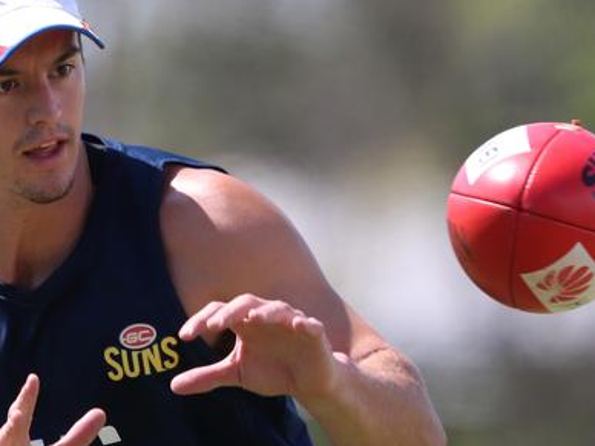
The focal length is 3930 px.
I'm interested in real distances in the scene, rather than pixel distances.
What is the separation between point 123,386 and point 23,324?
0.41 metres

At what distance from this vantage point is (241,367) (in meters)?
10.2

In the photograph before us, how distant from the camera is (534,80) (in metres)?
36.4

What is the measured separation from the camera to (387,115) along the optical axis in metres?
39.7

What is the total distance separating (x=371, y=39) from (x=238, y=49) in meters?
1.69

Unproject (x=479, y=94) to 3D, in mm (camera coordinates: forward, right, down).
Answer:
(36786, 1697, -1203)

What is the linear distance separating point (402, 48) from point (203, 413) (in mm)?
27549

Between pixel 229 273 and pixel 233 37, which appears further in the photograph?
pixel 233 37

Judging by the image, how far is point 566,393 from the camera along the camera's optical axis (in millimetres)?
31774

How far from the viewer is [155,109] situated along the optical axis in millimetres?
39577

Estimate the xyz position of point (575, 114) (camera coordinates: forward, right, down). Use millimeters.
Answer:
(34924, 2467, -965)

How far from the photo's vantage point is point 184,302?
11.5 meters

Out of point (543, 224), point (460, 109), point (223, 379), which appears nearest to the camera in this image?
point (223, 379)

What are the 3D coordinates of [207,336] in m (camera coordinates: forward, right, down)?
(11.36, -0.26, 0.33)

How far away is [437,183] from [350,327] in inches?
1079

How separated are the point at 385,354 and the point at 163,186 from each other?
102 cm

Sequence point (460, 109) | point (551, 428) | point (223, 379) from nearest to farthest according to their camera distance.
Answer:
point (223, 379) < point (551, 428) < point (460, 109)

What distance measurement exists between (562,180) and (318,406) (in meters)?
1.89

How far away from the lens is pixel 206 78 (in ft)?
133

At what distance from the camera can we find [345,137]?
131 feet

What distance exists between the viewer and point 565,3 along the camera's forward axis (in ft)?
123

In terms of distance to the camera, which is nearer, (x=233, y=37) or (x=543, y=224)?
(x=543, y=224)

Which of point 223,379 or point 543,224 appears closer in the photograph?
point 223,379
